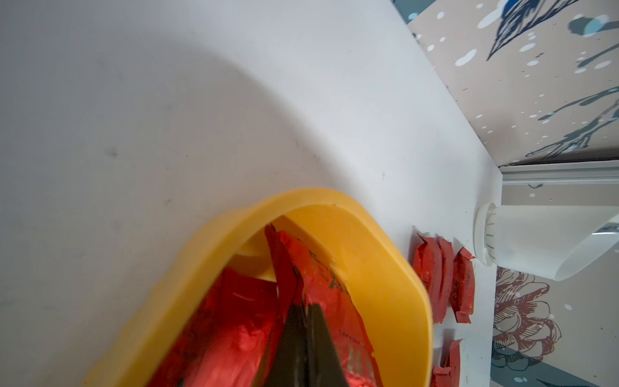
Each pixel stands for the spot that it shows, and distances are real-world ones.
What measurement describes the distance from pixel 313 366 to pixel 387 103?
0.22 m

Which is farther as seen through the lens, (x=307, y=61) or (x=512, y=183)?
(x=512, y=183)

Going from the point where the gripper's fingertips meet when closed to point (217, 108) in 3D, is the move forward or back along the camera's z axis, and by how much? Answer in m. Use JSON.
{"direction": "forward", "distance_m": 0.023}

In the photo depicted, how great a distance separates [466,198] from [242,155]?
418 millimetres

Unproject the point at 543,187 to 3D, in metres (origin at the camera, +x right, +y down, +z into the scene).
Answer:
(0.626, -0.004, 0.572)

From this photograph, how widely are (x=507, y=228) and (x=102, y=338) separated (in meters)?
0.53

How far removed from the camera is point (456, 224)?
359mm

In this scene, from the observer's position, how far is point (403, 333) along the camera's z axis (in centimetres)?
14.0

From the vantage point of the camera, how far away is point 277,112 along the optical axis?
14.2 cm

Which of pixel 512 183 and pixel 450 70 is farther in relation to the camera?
pixel 512 183

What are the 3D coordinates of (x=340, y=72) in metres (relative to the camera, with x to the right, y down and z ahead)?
(0.029, -0.091, 0.181)

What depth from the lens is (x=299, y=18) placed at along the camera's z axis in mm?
154

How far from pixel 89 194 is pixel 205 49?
0.08 metres

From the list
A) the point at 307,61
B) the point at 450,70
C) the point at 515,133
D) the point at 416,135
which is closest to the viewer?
the point at 307,61

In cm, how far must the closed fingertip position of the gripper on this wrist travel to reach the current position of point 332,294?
1.5

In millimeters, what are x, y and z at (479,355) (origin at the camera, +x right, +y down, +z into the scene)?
(356, 321, 445)

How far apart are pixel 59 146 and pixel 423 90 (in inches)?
13.08

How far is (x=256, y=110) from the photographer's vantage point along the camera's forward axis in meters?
0.13

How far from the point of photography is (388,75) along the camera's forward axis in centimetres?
22.8

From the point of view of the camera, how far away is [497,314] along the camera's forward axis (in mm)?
578

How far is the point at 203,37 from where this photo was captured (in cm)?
11.4

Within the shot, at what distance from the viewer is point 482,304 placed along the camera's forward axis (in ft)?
1.50

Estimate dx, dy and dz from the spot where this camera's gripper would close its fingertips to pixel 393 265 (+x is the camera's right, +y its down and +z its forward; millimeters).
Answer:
(46, -13, 20)

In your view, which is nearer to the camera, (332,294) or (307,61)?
(332,294)

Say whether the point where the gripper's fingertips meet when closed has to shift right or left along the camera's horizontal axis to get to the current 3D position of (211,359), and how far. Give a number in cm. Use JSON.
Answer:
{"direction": "left", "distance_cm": 3.8}

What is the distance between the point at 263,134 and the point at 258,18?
0.07 m

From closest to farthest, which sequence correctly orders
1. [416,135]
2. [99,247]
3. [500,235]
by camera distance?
[99,247] < [416,135] < [500,235]
